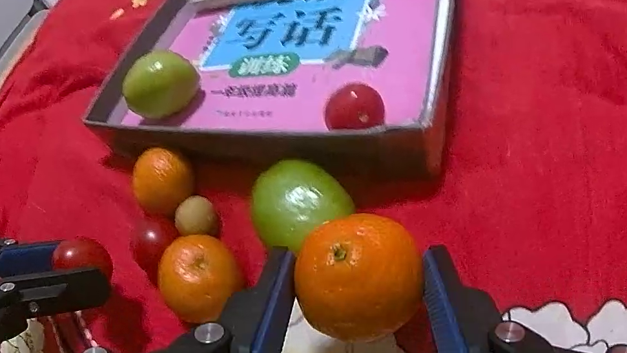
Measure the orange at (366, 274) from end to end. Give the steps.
Actual span ≈ 3.8 cm
Edges: (297, 298), (420, 257)
Span in pixels = √((420 - 297)² + (298 - 257)²) = 130 px
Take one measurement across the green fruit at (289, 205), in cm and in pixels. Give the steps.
Actual span ≈ 4.0 cm
Edges: (256, 229), (331, 176)
Span in pixels = √((331 - 256)² + (229 - 176)²) = 92 px
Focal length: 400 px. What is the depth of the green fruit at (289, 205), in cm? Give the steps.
Depth = focal length · actual span / span in pixels = 400 · 4.0 / 92 = 17.4 cm
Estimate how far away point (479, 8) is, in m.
0.229
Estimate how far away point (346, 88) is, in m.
0.182
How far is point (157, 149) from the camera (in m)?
0.198
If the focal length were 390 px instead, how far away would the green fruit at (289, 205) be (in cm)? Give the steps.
Depth = focal length · actual span / span in pixels = 390 · 4.0 / 92 = 17.0 cm
